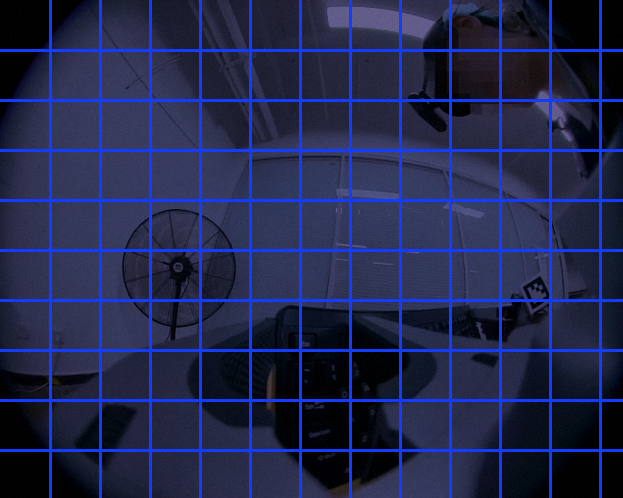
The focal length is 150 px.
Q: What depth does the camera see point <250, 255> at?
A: 42.8 inches, roughly.
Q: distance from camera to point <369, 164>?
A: It's 44.2 inches away.
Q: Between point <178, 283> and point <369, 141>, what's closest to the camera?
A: Pretty sure it's point <178, 283>.
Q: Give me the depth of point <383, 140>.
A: 44.7 inches or so.
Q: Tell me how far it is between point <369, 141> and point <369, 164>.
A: They're about 11.5 inches apart.
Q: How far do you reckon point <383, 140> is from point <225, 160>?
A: approx 61.4 inches
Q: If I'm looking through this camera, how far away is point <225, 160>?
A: I'd say 48.1 inches.
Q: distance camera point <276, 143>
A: 51.4 inches, roughly.
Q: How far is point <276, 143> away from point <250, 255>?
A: Best guess: 46.0 inches.
